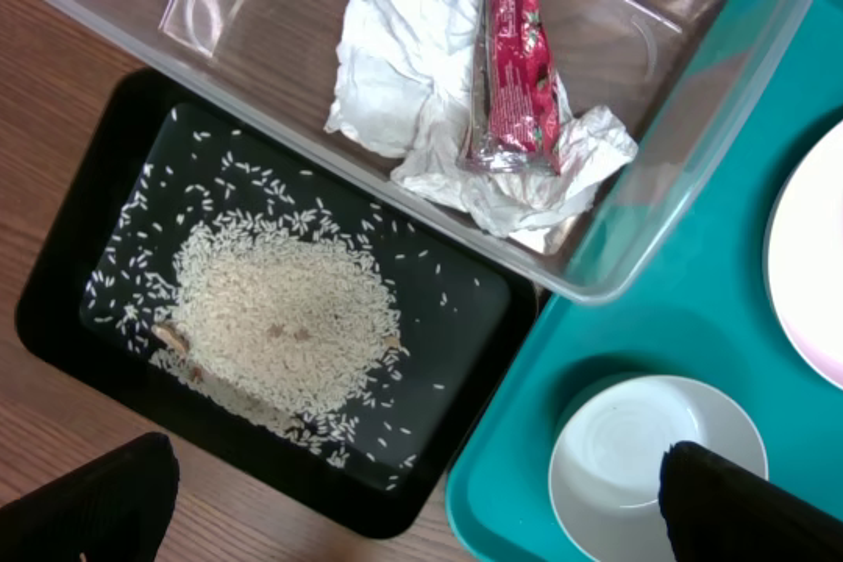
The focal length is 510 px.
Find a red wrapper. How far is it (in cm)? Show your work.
Location: (511, 142)
Edge pixels: (473, 86), (556, 86)
Size in pixels = 556 - 473 = 83 px
Real size ≈ 4.3 cm
Depth = focal length * real size / size in pixels = 510 * 4.3 / 83 = 26.4 cm
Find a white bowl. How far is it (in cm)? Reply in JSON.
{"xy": [658, 411], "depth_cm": 32.2}
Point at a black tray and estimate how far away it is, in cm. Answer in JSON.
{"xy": [377, 512], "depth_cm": 32.8}
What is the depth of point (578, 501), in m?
0.322
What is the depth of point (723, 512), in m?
0.077
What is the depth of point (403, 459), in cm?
33.9
